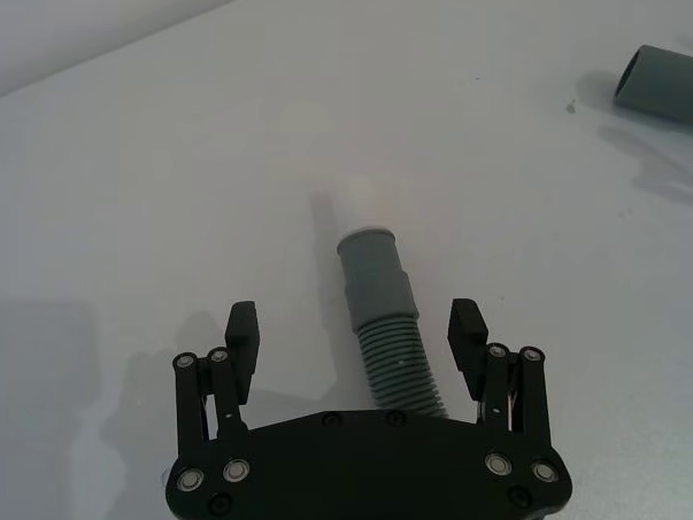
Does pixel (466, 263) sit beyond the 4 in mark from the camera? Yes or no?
Yes.
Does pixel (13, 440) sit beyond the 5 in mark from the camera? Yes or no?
Yes.
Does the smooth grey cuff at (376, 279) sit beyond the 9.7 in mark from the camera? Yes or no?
No.
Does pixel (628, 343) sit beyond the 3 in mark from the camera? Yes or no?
Yes.
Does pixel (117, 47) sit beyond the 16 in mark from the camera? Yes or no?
No.
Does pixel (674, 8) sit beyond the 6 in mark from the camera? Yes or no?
Yes.
